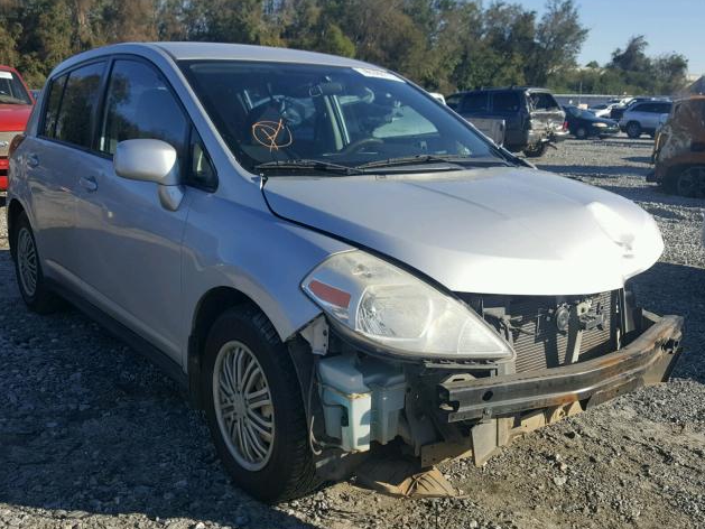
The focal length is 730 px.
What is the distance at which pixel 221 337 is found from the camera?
3038 mm

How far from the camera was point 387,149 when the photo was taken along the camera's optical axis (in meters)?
3.67

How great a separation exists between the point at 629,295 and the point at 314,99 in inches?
72.4

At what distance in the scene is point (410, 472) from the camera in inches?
106

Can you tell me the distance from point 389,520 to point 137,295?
1.70 m

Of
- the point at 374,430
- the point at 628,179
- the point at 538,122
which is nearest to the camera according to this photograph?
the point at 374,430

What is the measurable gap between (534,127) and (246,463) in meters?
18.8

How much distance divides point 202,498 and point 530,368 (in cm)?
148

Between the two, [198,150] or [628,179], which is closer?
[198,150]

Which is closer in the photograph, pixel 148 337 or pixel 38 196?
pixel 148 337

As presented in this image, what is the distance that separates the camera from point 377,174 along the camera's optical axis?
10.9ft

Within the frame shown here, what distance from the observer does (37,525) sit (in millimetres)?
2914

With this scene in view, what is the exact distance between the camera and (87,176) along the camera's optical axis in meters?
4.15

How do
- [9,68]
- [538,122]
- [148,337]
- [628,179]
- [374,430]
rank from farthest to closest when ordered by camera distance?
[538,122] > [628,179] > [9,68] > [148,337] > [374,430]

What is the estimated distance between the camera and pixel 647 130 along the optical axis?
31871 millimetres

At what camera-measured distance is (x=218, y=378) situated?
3173 millimetres

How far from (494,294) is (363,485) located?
0.86 m

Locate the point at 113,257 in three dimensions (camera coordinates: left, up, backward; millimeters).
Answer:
(1276, 39, -3901)

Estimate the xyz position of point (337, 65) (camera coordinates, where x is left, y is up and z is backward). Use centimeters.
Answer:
(8, 113, -416)

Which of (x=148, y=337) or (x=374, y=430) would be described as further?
(x=148, y=337)

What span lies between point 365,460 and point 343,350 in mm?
468

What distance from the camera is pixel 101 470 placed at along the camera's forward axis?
10.9ft

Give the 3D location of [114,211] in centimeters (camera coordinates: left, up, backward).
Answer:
(124, 28, -381)
